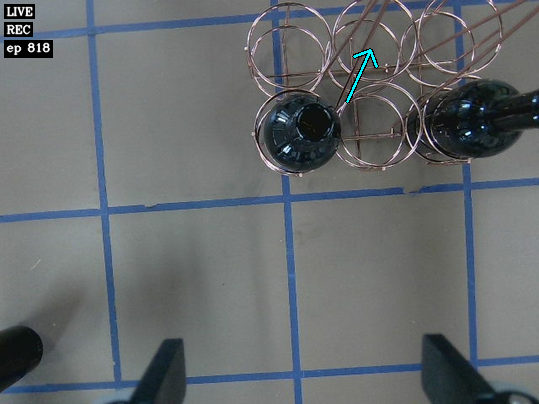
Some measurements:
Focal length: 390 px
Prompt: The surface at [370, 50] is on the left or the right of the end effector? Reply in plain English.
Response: To center on the surface at [370, 50], the arm must translate right.

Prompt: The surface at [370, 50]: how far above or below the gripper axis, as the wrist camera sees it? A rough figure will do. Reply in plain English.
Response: According to the wrist camera, the surface at [370, 50] sits relative to the claw's center line at 9 in up.

